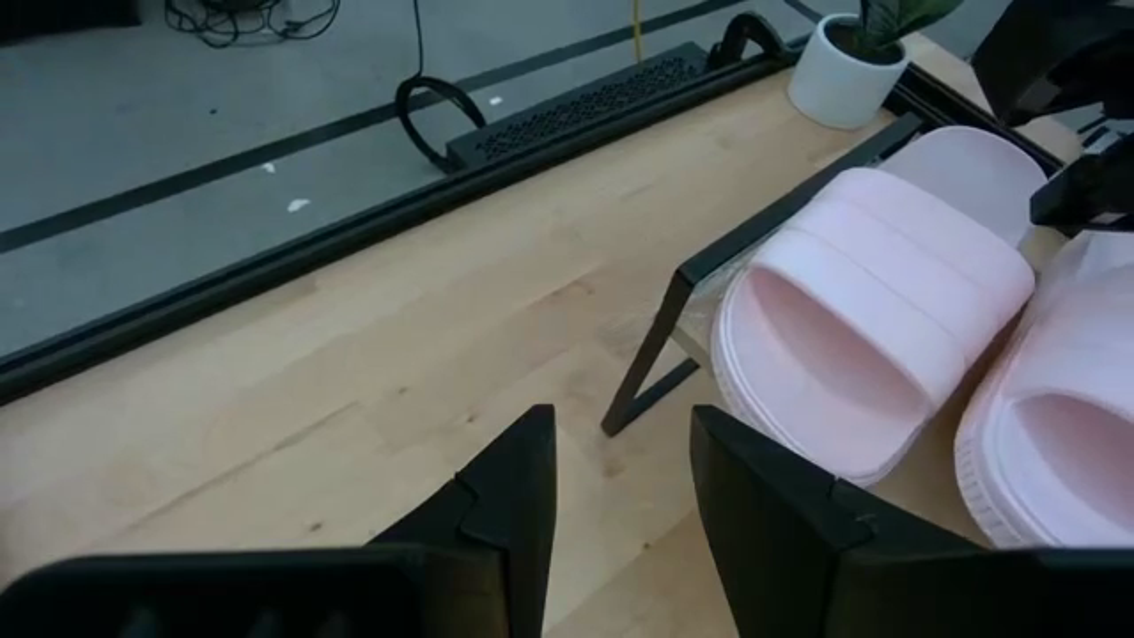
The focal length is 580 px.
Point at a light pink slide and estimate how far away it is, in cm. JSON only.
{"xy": [876, 295], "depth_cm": 22.5}
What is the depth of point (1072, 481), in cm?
20.1
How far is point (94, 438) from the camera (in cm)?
34.6
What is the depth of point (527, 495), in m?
0.071
